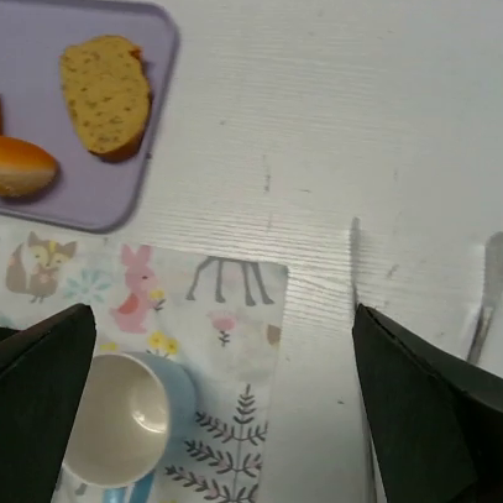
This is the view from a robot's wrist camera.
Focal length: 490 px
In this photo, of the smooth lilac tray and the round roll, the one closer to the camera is the round roll.
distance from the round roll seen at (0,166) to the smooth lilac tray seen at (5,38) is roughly 0.173m
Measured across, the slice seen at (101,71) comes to 0.078m.
